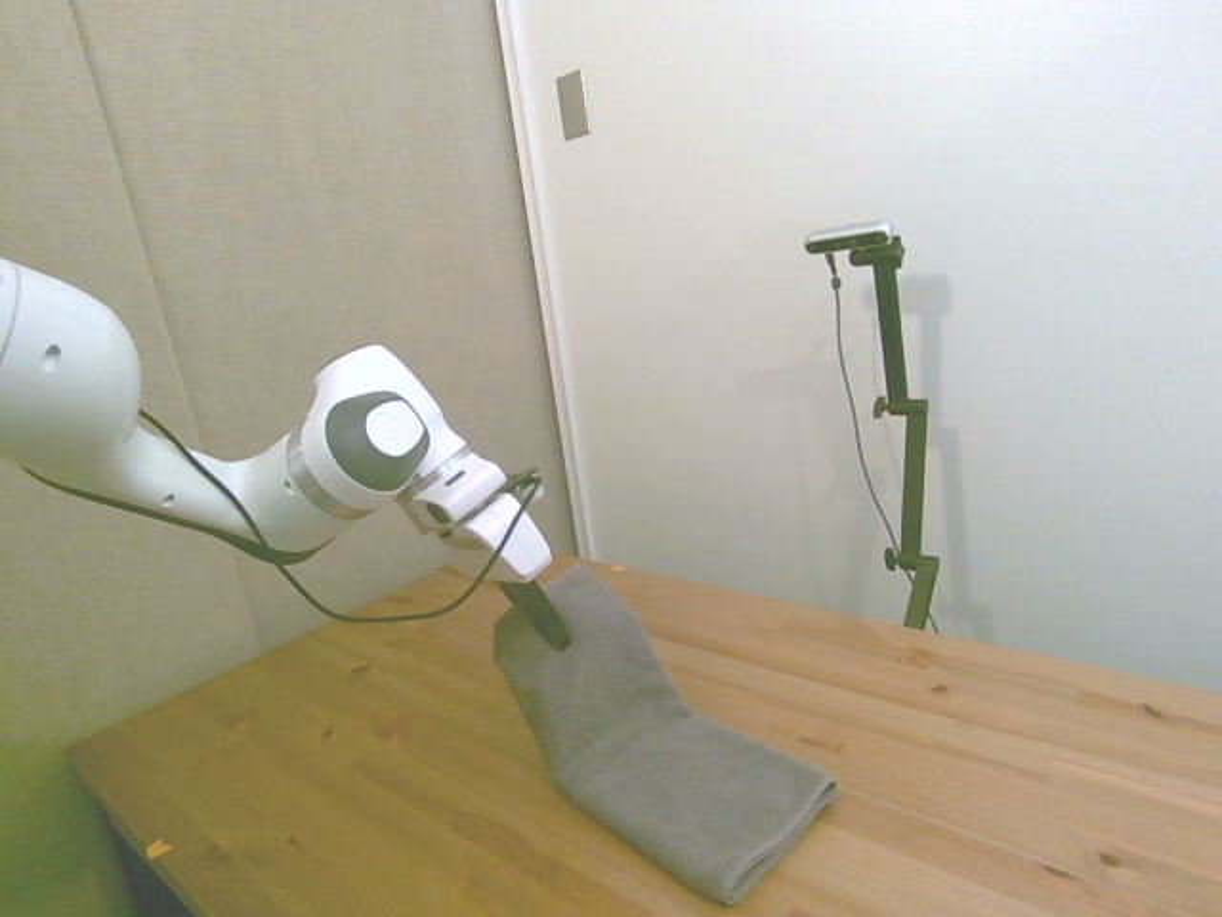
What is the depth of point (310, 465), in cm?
59.6
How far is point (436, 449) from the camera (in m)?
0.691
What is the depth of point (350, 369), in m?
0.662
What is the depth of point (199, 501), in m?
0.593
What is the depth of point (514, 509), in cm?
66.5
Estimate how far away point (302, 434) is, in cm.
60.7
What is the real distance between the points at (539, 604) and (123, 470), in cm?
37.4
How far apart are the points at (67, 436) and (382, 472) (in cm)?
21.1
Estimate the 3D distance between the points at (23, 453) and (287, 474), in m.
0.184
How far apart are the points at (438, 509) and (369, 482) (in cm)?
8.1
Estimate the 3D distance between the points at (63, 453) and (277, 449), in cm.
17.7
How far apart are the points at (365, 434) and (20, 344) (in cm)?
23.2
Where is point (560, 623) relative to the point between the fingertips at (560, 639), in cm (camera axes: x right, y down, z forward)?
0.1, -1.8, -1.0
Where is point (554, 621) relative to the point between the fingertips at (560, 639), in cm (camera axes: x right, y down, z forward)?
-0.5, -2.1, -1.4
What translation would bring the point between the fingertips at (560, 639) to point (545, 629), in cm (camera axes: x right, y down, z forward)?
-1.4, -1.4, -1.9
